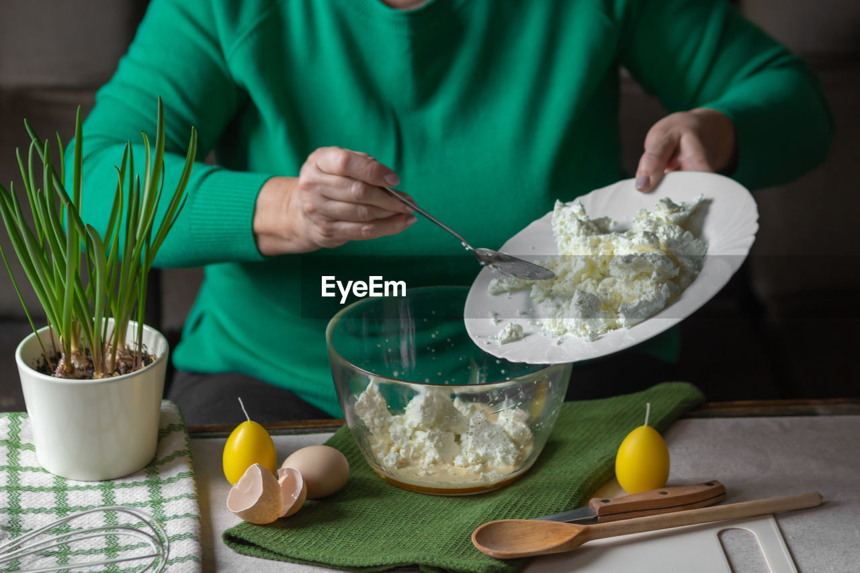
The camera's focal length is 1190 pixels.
The width across the glass mixing bowl @ (438, 395) works out to 21 centimeters.
In actual size, the bigger of the cottage cheese on plate @ (613, 269) and the wooden spoon @ (578, 535) is the wooden spoon.
For the cottage cheese on plate @ (613, 269), the width is 11 centimeters.
Side to side, the width of the white ceramic flower pot @ (94, 414) is about 13 centimeters.
Looking through the camera, the knife with wooden handle @ (645, 503) is about 94 centimeters away.
